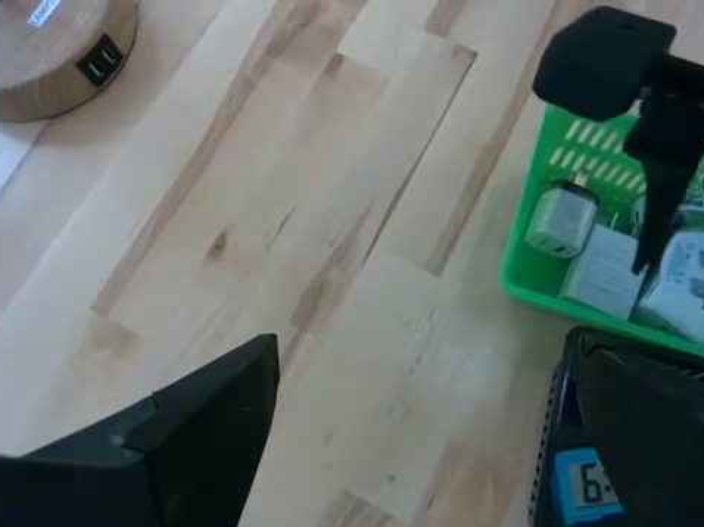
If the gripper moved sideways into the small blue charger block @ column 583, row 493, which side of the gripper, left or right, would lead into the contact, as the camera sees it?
Right
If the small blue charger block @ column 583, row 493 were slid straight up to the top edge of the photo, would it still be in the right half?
Yes
